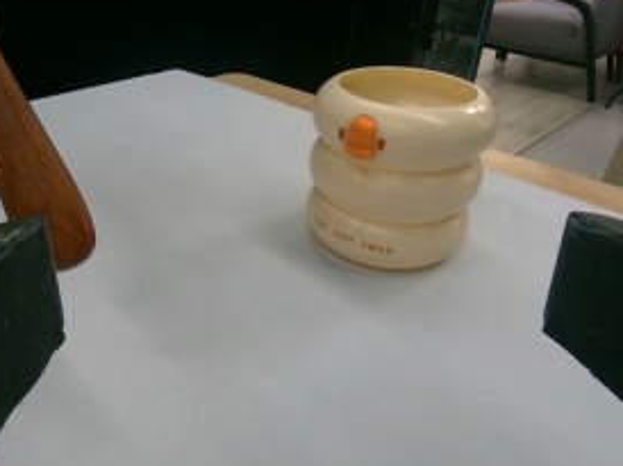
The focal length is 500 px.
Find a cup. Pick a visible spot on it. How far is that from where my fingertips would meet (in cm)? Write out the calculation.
Where the fingertips would meet: at (306, 278), depth ≈ 11.2 cm
Cup: at (401, 162), depth ≈ 25.6 cm
Ahead = object depth − fingertip depth = 25.6 − 11.2 = 14.4 cm
Right of the fingertips ≈ 6.1 cm
Down from the fingertips ≈ -5.0 cm
Distance = √(ahead² + right² + down²) = √(14.4² + 6.1² + (-5.0)²) = 16.4 cm
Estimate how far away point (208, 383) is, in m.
0.228
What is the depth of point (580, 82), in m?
3.246
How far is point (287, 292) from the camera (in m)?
0.284
